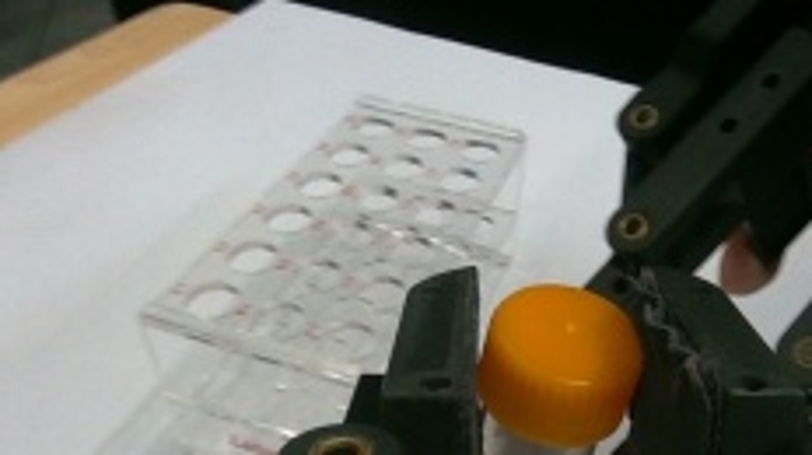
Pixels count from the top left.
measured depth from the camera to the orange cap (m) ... 0.087
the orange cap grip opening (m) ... 0.017
